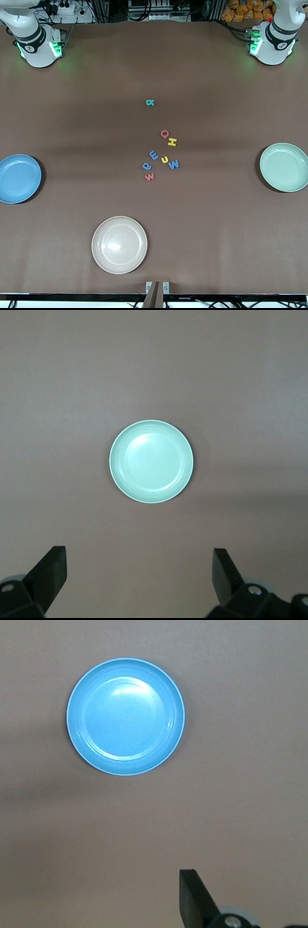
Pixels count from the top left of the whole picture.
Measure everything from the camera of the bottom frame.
the blue round plate at (126, 716) range from camera: 55.8 centimeters
the blue round plate at (126, 716) - width: 20.0 centimeters
